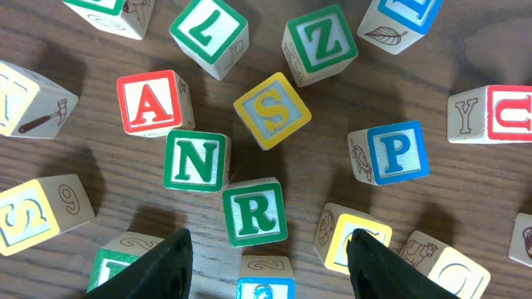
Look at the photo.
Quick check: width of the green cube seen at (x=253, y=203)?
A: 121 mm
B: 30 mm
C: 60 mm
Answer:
B
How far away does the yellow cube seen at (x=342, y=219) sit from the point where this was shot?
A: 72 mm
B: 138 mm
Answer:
B
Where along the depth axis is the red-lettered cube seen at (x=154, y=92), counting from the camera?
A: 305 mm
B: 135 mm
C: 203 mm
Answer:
B
